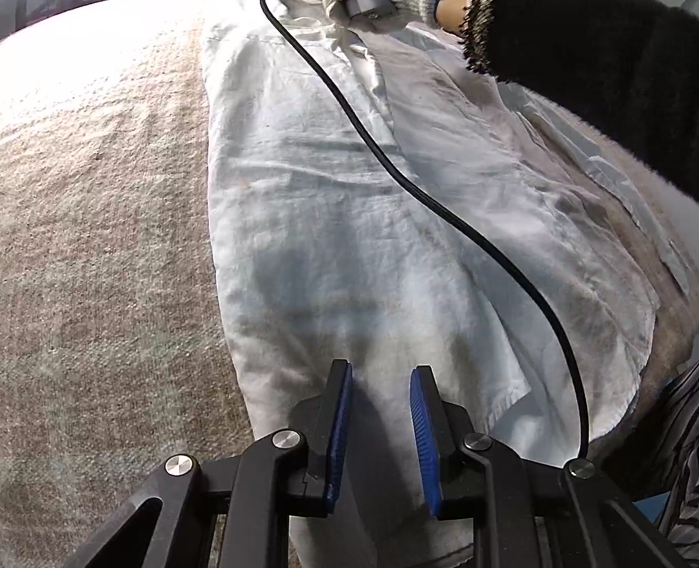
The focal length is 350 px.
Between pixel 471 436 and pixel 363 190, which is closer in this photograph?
pixel 471 436

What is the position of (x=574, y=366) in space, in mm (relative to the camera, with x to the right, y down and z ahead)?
(123, 46, 158)

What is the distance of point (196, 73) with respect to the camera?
0.756ft

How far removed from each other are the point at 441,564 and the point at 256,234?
0.529 ft

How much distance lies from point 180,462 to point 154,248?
0.111 m

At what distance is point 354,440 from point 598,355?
0.532 ft

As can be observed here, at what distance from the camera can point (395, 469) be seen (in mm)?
116

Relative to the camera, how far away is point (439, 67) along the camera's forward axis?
32.5 cm

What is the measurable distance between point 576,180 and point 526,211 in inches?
6.25

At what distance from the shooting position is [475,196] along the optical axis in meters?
0.212

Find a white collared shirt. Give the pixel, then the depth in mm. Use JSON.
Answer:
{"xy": [352, 200], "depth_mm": 171}

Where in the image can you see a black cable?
[429, 200]

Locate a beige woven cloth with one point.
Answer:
[63,223]

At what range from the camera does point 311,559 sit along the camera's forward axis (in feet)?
0.304

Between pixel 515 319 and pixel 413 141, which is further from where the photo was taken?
pixel 413 141

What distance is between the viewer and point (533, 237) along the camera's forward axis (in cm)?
20.4

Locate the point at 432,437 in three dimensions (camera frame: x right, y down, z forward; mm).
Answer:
(20, 39, 80)

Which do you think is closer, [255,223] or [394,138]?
[255,223]

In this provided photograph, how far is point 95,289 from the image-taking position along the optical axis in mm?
127

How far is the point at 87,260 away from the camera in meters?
0.132
